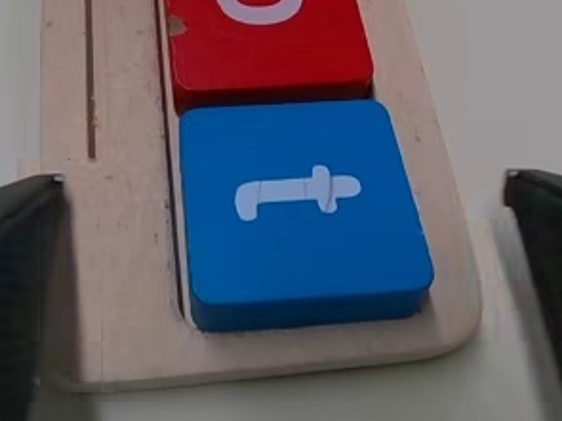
From this vantage point, how far off is the surface at (x=341, y=334)?
1. 6.1 cm 2. 10.5 cm 3. 3.5 cm
2
please estimate depth for the surface at (x=250, y=86)
1. 48.8 cm 2. 18.2 cm 3. 29.8 cm 4. 11.1 cm
4
How far is the surface at (x=124, y=140) from where the picture was taken?
1. 23.9 cm 2. 11.4 cm 3. 16.5 cm 4. 7.9 cm
2
Camera distance of the surface at (x=517, y=246)?
1. 12.1 cm 2. 5.8 cm 3. 25.1 cm
1
Compute the depth of the surface at (x=370, y=387) in camera coordinates.
1. 11.0 cm 2. 22.8 cm
1
Camera distance of the surface at (x=494, y=393)?
1. 42.6 cm 2. 27.3 cm 3. 17.5 cm 4. 11.2 cm
4
From the surface at (x=250, y=86), how far is the surface at (x=341, y=334)?
1. 3.7 cm 2. 8.1 cm
1
